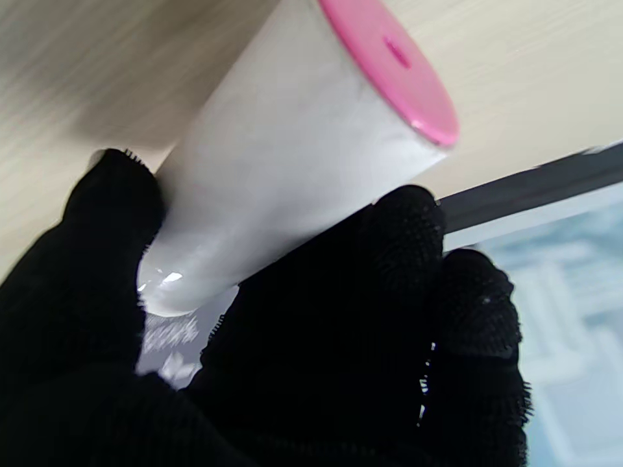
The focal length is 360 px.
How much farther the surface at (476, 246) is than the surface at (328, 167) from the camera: 20.2 inches.
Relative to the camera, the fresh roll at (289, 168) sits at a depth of 3.2 inches.
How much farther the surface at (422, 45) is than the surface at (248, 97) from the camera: 2.8 inches.
